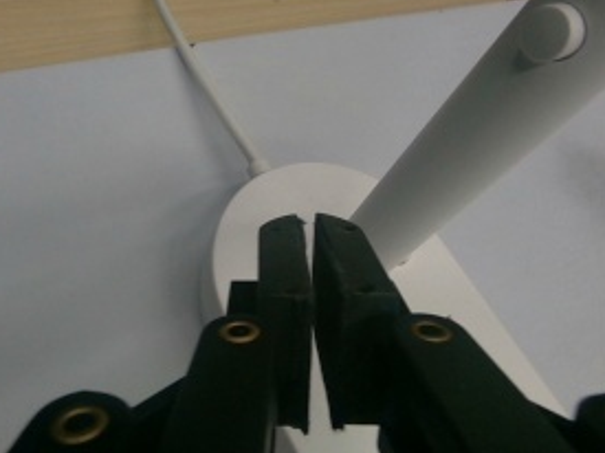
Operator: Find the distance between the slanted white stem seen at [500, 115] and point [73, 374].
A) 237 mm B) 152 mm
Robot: B
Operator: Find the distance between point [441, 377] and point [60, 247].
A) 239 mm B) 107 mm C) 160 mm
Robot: C
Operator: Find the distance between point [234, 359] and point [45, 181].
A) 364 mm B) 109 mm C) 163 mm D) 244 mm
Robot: C
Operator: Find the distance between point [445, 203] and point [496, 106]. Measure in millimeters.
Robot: 31 mm
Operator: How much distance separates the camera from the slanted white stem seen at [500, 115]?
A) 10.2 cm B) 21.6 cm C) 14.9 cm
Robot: A
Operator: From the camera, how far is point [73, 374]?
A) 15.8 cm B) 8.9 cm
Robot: A
